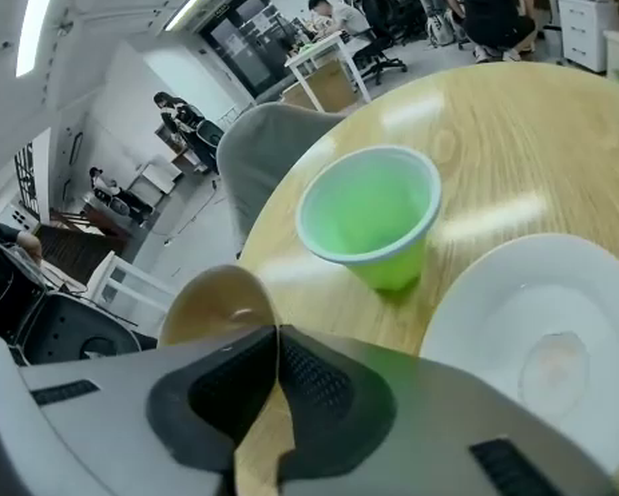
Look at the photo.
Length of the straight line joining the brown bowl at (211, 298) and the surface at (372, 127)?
0.29 m.
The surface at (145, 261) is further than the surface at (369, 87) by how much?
0.44 m.
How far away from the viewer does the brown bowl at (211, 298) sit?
0.14 m.
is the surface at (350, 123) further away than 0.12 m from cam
Yes.
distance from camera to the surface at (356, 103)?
1.91 m.
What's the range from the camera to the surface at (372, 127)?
0.26 m.
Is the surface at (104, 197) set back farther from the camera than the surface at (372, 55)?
Yes.
